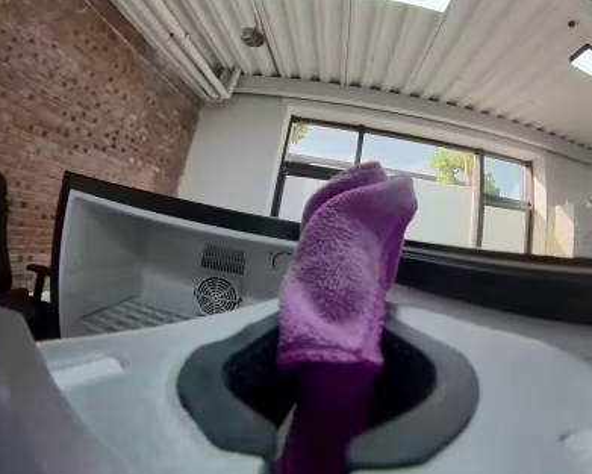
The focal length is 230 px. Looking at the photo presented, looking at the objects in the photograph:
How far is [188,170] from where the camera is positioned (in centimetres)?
252.8

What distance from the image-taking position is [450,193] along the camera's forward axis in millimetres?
2353

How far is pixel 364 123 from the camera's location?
237.8 centimetres

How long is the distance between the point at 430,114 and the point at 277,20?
1821mm

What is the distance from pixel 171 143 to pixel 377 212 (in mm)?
2684

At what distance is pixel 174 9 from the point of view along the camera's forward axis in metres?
1.284

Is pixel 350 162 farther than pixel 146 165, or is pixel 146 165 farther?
pixel 350 162

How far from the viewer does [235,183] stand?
8.118 ft

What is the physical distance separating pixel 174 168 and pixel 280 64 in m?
1.614

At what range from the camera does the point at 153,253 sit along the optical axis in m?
0.440

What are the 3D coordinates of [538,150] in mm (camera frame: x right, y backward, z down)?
(3074, -1836, -959)

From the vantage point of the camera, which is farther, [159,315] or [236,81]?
[236,81]

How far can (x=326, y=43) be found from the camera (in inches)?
60.36

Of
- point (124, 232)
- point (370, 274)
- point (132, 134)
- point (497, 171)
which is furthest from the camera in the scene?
point (497, 171)

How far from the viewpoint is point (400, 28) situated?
1154 mm

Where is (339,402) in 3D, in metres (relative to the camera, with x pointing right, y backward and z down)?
(0.015, -0.086, 0.068)

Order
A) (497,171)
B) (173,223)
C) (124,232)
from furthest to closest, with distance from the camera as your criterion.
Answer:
(497,171), (124,232), (173,223)

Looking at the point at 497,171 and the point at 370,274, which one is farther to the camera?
the point at 497,171

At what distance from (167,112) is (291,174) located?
148.6cm

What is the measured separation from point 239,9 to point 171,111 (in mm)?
1202

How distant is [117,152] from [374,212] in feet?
7.359

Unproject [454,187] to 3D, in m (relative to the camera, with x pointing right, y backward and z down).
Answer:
(1.919, -2.339, -0.548)

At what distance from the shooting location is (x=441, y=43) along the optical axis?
45.78 inches
